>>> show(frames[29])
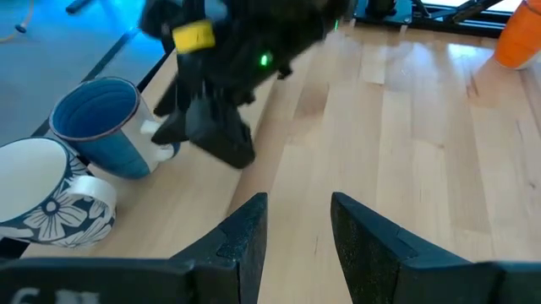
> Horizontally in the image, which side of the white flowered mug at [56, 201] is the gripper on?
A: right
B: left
A
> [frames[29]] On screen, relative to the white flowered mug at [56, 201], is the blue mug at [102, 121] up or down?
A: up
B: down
A
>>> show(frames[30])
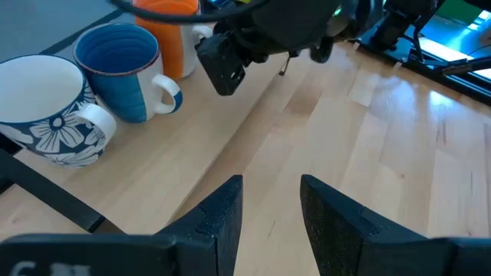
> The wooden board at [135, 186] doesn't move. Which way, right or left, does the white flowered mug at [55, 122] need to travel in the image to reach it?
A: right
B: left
A
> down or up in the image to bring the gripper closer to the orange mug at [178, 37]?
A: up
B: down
A
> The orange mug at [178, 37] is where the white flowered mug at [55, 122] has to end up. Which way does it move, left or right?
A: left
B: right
B
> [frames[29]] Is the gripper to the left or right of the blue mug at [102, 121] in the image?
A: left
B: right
B
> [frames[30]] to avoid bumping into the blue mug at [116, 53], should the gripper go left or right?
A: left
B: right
B
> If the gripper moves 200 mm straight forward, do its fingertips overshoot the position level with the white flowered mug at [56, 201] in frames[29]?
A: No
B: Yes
B
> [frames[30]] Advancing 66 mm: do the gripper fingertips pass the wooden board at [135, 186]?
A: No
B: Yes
A
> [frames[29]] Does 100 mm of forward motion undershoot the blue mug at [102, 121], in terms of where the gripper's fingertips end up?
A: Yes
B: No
A
